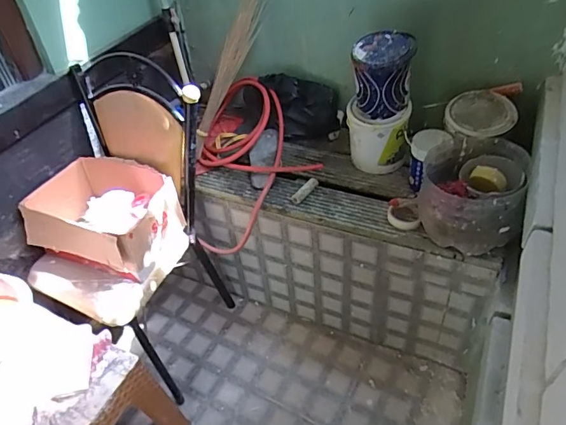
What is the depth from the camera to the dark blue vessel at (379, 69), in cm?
122.6
